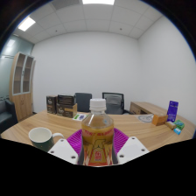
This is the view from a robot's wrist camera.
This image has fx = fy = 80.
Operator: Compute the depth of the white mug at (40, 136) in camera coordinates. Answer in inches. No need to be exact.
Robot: The camera is 7 inches from the white mug at (40, 136).
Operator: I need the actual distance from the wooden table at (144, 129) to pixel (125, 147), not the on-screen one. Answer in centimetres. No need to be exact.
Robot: Looks like 45 centimetres.
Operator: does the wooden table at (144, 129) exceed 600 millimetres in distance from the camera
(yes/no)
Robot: no
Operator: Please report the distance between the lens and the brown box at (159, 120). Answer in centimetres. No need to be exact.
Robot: Depth: 41 centimetres.
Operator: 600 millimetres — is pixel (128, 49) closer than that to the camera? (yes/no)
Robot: no
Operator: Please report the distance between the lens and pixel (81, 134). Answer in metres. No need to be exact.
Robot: Maybe 0.11 metres.
